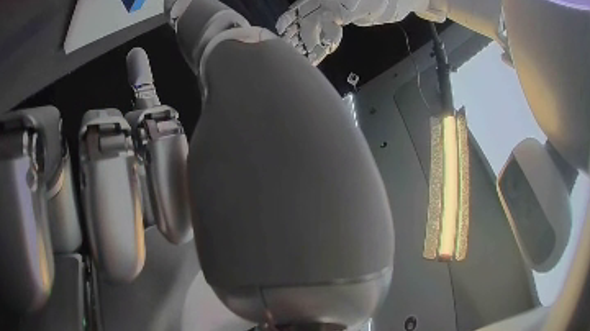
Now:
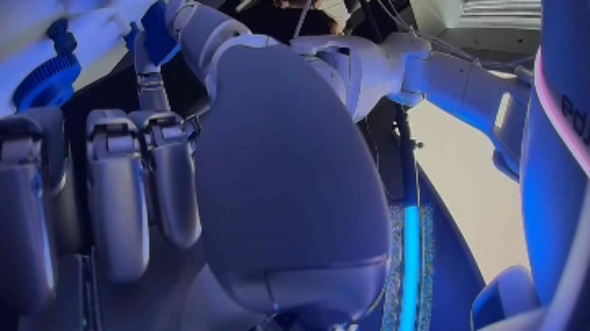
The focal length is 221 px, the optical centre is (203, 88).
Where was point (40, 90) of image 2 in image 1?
out of view
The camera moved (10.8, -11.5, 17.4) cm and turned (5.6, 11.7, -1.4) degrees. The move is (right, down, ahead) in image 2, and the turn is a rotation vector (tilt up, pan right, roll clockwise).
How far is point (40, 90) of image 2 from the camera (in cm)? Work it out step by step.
In image 1: out of view, so can't triangulate
Estimated depth ~ 14.3 cm
